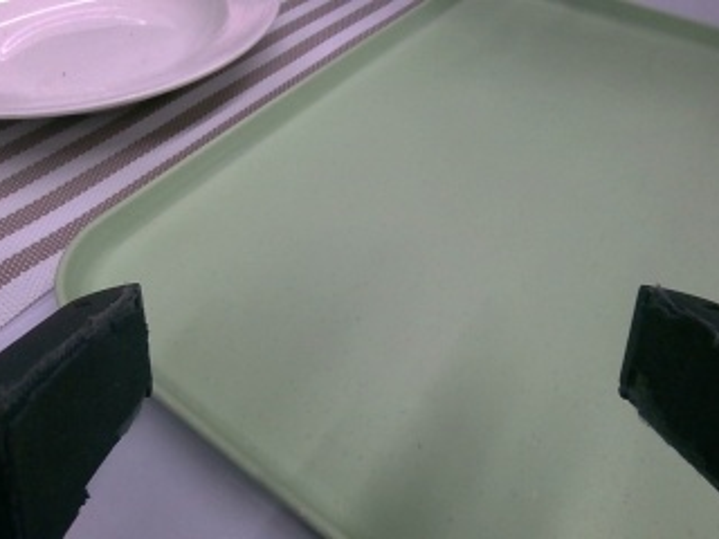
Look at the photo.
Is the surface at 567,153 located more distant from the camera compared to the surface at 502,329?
Yes

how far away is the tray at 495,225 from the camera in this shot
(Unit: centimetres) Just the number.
21.1

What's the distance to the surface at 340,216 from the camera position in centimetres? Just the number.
20.8

